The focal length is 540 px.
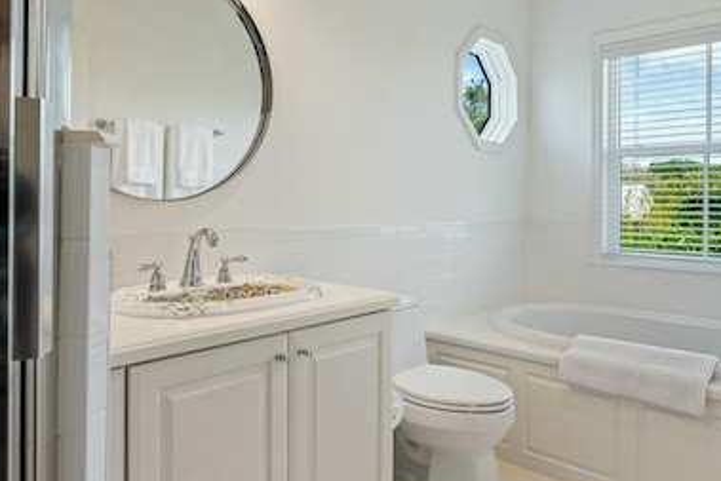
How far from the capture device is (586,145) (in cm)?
317

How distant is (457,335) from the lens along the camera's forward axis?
2.69 meters

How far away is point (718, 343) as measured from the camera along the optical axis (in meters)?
2.70

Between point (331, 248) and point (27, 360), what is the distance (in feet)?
5.38

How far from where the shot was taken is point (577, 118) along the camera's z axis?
320cm

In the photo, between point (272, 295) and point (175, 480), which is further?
point (272, 295)

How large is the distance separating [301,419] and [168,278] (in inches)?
25.8

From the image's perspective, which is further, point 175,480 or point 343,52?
point 343,52

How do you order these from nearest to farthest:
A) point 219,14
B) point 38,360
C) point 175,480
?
1. point 38,360
2. point 175,480
3. point 219,14

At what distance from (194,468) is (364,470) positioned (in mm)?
560

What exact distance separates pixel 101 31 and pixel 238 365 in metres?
1.07

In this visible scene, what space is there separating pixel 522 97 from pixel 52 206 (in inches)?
123

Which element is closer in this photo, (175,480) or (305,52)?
(175,480)

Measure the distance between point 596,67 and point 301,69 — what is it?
1963 mm

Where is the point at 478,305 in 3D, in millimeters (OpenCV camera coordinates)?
(678, 360, 3079)

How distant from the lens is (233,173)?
6.28 ft

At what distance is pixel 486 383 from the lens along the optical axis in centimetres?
217

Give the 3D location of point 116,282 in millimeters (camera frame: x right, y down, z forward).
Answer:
(-710, 117, 1663)

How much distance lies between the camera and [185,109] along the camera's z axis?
1.80 meters

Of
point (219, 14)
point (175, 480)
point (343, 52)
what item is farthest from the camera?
point (343, 52)

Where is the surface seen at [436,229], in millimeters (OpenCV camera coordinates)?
(396, -64, 2757)

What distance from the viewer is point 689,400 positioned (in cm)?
199

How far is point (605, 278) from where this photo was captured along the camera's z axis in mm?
3150
